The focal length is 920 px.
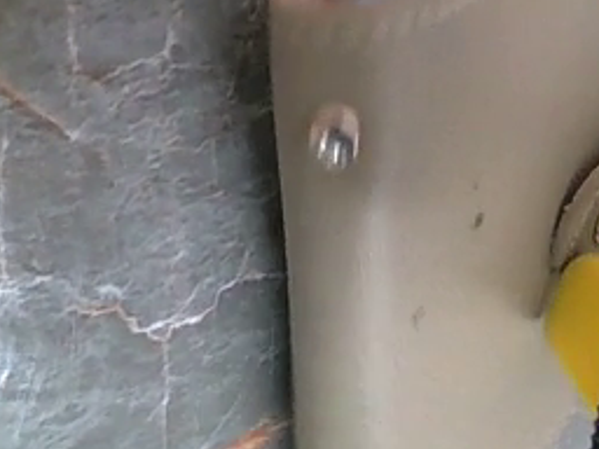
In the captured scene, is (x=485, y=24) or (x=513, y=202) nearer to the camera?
(x=485, y=24)

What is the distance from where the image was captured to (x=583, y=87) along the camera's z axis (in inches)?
5.31

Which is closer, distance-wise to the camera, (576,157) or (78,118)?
(78,118)

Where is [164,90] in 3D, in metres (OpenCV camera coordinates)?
(-0.016, -0.016, 0.110)

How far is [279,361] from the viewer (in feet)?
0.481

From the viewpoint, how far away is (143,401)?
5.11 inches

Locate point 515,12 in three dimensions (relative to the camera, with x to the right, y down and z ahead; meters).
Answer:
(0.027, -0.026, 0.113)

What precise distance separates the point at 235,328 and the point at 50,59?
0.176ft

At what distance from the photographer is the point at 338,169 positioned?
0.108m

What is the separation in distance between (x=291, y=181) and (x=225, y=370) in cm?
3.7

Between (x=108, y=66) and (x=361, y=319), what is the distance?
0.151ft

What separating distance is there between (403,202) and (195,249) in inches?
1.16

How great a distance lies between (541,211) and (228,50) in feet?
0.183

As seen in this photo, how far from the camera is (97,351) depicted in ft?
0.395

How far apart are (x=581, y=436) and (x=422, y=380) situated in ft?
0.400

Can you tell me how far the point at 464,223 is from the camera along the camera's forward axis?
12.5 cm

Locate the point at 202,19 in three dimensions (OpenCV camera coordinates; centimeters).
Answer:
(-1.2, -2.5, 11.0)

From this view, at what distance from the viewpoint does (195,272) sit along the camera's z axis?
0.415 ft

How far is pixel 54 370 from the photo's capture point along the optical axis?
0.384ft

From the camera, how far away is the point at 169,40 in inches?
4.24
